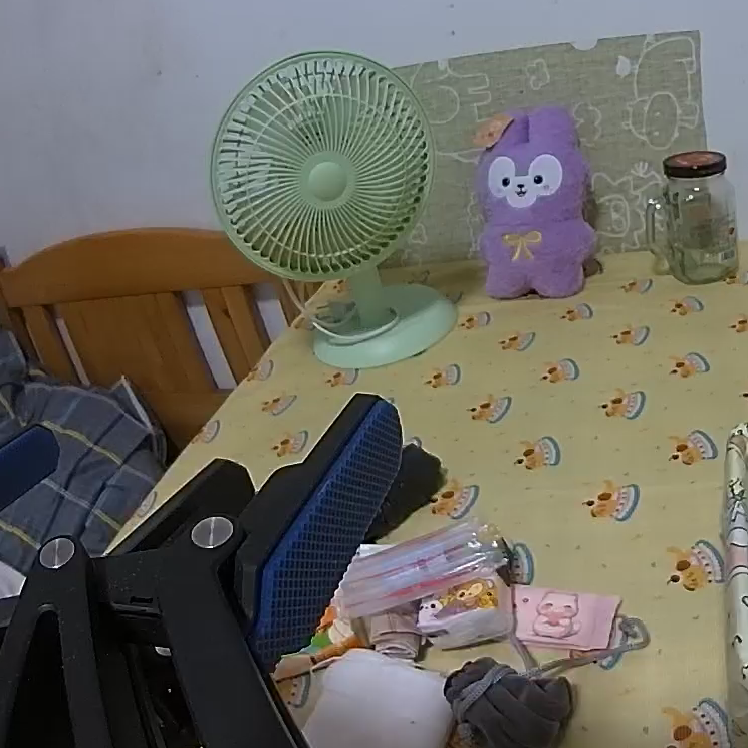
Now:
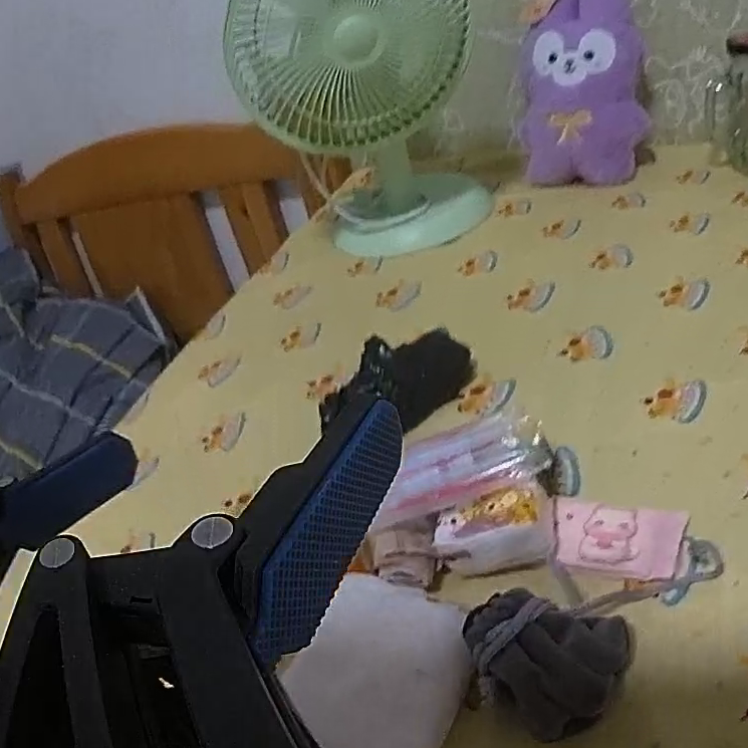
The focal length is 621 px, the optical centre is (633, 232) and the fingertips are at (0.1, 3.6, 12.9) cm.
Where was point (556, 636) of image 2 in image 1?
[515, 692]
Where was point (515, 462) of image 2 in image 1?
[479, 561]
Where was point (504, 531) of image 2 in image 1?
[473, 614]
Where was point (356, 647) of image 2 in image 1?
[363, 704]
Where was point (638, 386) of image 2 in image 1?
[582, 490]
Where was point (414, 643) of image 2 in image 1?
[406, 699]
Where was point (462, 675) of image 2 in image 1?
[445, 724]
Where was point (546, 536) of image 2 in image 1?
[506, 617]
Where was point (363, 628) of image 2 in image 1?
[367, 689]
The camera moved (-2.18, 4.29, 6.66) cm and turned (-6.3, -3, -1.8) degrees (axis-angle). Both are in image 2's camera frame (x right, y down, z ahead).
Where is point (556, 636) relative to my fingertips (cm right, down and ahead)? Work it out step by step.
Match in image 1: (515, 692)
Lens distortion: too large to triangulate
Depth ≈ 18.5 cm
Right of the camera ≈ -2.7 cm
Down from the camera ≈ 14.3 cm
From the fingertips = (right, down, depth) − fingertips = (-2.7, 14.3, 18.5) − (0.1, 3.6, 12.9) = (-2.8, 10.7, 5.6) cm
Would closing now pinch that exact spot? no
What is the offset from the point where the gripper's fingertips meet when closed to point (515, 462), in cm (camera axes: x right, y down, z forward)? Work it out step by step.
Match in image 1: (479, 561)
Lens distortion: too large to triangulate
Depth ≈ 24.8 cm
Right of the camera ≈ -5.0 cm
Down from the camera ≈ 9.8 cm
From the fingertips = (right, down, depth) − fingertips = (-5.0, 9.8, 24.8) − (0.1, 3.6, 12.9) = (-5.1, 6.2, 11.9) cm
Would closing now pinch that exact spot? no
